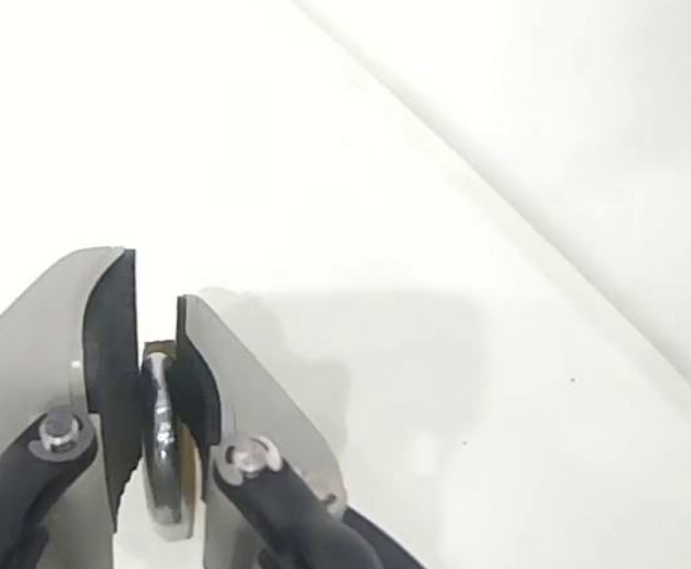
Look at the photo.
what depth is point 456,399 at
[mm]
167
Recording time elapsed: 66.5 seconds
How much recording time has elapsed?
The elapsed recording time is 66.5 seconds.
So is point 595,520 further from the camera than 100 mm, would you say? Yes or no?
yes
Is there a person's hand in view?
No, there is no person's hand in view.
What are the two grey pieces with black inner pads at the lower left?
Gripper fingers
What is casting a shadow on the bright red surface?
The surface is white, not red, and it isn't clear what casts all of the soft shadow on it.
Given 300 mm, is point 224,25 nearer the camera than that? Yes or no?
yes
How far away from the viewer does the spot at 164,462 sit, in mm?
104
